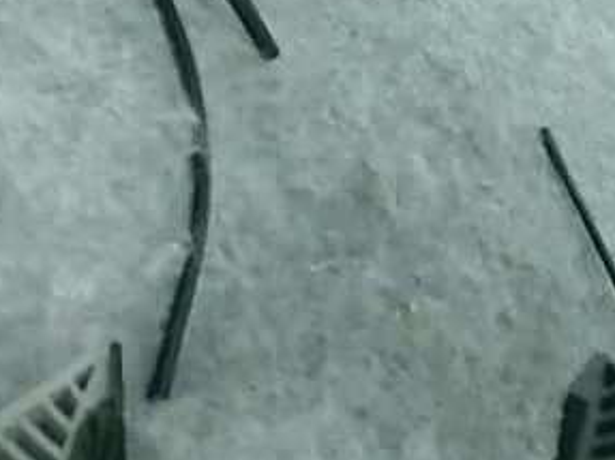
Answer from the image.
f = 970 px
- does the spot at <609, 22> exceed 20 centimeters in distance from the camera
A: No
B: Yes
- B
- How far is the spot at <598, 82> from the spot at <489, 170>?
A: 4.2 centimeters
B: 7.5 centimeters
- B
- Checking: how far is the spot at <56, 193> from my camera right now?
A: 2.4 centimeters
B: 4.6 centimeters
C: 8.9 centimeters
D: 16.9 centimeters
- D
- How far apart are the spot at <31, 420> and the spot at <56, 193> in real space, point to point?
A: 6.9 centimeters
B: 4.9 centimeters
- A
